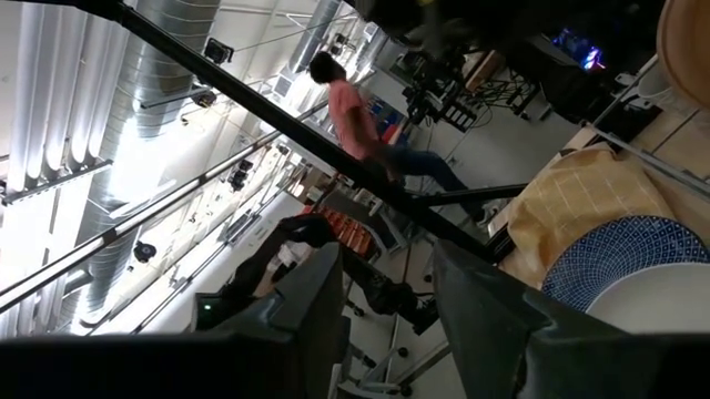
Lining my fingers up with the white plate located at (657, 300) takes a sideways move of 11.9 inches to the right.
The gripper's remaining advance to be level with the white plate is 8.4 inches.
